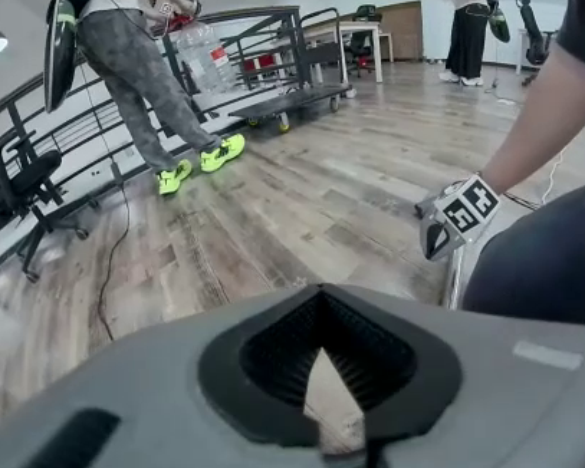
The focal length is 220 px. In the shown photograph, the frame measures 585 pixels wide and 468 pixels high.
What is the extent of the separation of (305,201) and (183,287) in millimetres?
488

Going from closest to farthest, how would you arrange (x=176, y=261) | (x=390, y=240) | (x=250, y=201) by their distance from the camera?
(x=390, y=240) < (x=176, y=261) < (x=250, y=201)

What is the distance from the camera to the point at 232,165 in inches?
45.73

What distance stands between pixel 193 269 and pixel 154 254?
21.9cm

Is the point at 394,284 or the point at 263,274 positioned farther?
the point at 263,274

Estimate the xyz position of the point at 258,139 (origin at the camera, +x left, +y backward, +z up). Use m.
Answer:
(0.249, -1.386, 0.637)

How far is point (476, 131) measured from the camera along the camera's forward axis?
0.85m

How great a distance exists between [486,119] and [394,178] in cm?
96.1

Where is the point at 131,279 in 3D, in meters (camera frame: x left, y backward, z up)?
(0.553, -0.687, -0.179)

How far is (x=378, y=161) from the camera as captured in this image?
86.1cm

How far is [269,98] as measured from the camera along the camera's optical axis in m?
1.78

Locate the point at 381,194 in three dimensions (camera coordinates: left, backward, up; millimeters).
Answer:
(-311, -708, 131)

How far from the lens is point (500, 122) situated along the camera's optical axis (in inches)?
33.56

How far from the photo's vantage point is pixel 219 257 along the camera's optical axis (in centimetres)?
68.0

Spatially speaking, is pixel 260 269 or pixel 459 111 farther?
pixel 459 111

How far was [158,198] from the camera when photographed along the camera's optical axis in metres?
1.08

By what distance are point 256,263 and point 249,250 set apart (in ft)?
0.20

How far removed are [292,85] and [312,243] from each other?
6.760 ft

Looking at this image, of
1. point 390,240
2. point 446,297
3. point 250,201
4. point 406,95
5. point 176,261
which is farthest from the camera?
point 406,95

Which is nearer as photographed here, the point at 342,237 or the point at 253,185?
the point at 342,237

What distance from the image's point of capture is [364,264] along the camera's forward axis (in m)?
0.54

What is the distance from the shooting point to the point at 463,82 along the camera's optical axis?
5.373 ft

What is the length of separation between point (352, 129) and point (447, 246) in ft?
3.46
